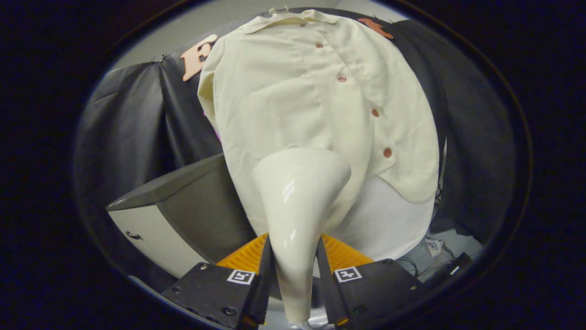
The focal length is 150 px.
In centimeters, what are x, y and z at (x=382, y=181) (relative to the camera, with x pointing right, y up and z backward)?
(13.0, -1.9, -20.3)

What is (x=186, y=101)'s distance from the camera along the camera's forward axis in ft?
1.540

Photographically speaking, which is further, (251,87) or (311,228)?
(251,87)

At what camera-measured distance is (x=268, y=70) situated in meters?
0.168

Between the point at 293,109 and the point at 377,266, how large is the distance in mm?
206

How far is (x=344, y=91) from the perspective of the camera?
0.171 metres

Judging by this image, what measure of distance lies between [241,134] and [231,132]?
0.019m

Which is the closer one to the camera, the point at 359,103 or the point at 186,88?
the point at 359,103

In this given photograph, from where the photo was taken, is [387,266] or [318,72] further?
[318,72]

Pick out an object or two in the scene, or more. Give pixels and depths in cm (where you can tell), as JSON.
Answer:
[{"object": "hanging cream shirt", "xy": [293, 101], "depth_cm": 17.9}, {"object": "steamer", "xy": [298, 206], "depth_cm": 12.0}, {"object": "table", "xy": [183, 206]}]

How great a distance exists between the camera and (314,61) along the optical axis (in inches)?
6.32

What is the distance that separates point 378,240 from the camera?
0.649 ft

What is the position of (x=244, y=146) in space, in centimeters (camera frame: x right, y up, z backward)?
(-7.4, 3.9, -20.3)

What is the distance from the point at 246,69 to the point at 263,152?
15.5 cm

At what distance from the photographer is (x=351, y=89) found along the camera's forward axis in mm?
166

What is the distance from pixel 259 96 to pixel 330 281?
234 millimetres

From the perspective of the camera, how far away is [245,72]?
170 mm

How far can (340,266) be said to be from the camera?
0.078 metres
